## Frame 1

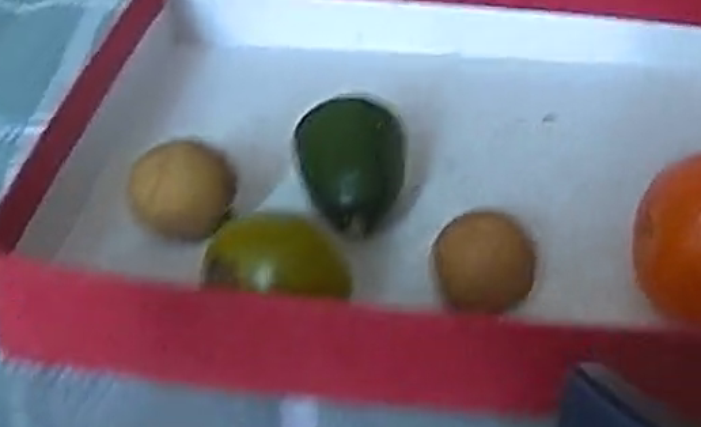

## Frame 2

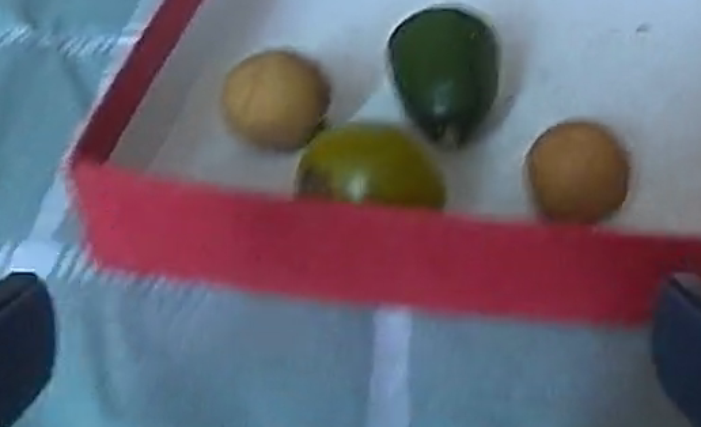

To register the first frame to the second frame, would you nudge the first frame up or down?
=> up
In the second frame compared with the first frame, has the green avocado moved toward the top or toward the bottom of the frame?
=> toward the top
